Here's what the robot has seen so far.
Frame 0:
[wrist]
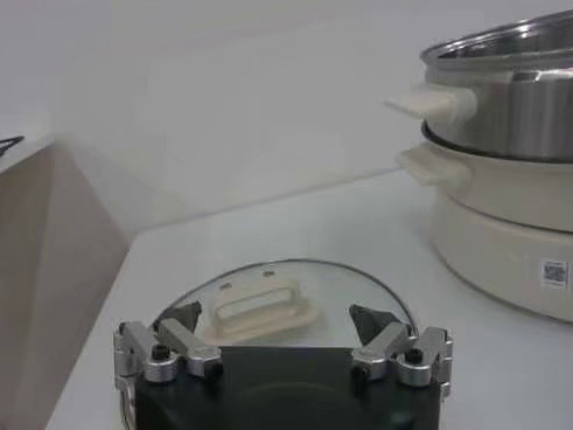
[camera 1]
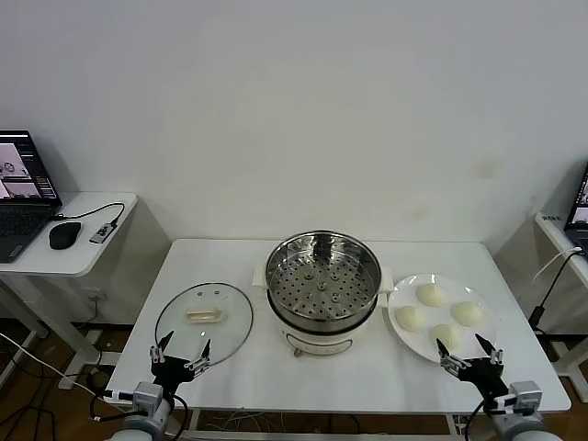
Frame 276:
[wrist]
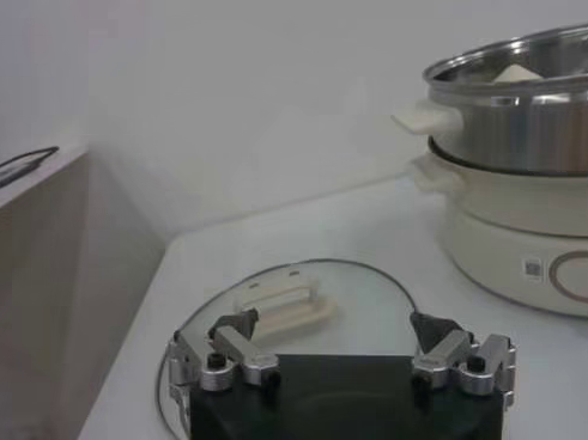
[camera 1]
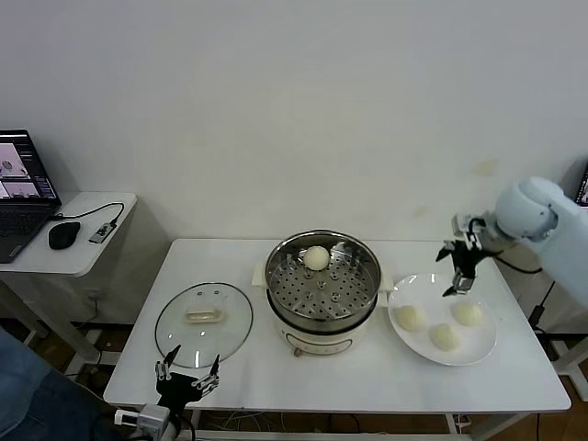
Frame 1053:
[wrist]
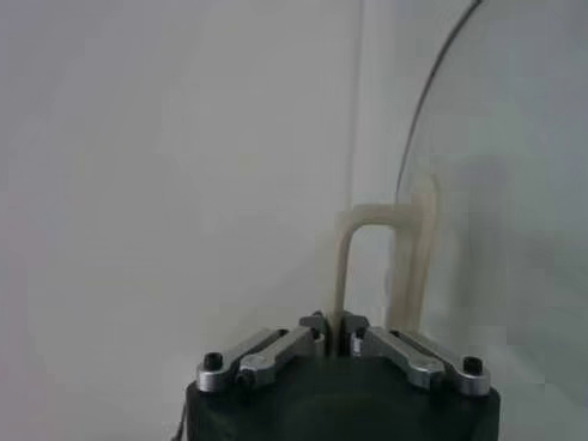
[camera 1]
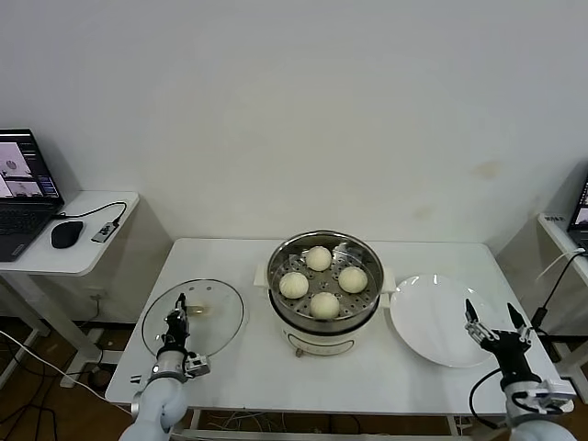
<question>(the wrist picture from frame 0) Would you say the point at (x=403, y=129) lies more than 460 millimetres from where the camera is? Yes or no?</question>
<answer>yes</answer>
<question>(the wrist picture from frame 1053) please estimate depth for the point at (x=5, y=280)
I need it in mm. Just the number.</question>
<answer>542</answer>
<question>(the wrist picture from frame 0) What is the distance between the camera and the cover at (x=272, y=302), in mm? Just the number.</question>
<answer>355</answer>
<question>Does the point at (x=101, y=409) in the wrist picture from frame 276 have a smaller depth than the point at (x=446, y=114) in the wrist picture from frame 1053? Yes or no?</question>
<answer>no</answer>
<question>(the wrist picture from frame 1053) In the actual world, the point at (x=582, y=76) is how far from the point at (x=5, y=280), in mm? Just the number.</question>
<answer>648</answer>
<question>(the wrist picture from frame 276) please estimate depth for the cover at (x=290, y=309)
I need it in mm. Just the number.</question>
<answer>408</answer>
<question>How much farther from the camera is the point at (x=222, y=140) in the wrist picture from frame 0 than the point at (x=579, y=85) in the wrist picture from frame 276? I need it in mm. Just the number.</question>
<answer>384</answer>
